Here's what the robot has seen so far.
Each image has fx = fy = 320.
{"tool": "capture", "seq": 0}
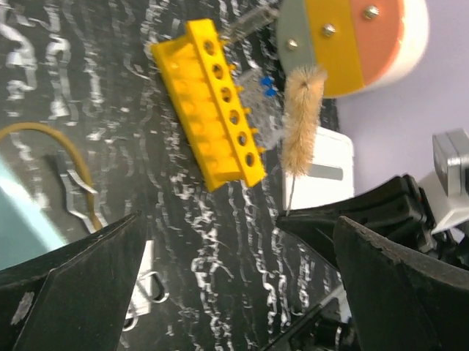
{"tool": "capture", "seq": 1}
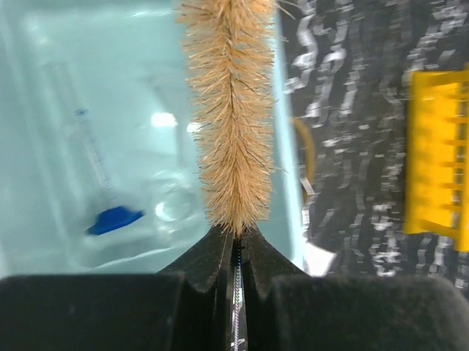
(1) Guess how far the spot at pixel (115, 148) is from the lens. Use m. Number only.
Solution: 0.335
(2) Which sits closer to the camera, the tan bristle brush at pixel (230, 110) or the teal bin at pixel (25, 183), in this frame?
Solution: tan bristle brush
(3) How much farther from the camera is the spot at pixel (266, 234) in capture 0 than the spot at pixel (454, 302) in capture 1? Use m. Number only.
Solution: 0.572
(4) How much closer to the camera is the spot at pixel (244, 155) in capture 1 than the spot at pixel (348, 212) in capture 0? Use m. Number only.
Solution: 0.183
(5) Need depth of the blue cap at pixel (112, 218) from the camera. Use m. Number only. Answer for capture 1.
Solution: 0.313
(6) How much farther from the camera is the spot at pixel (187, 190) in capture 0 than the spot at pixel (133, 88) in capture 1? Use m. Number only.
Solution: 0.150
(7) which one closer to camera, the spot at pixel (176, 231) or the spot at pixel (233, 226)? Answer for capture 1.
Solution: spot at pixel (233, 226)
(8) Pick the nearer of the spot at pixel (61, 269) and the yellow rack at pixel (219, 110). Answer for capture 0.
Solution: spot at pixel (61, 269)
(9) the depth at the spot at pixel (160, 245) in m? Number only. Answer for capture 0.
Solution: 0.444
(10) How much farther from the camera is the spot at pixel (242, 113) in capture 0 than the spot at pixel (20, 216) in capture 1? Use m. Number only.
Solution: 0.130
